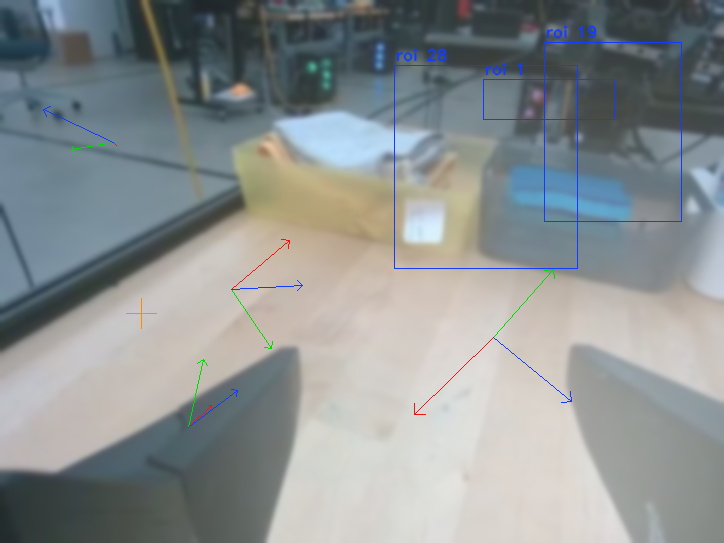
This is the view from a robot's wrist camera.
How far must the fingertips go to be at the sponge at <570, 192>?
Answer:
Roughly 14.6 inches
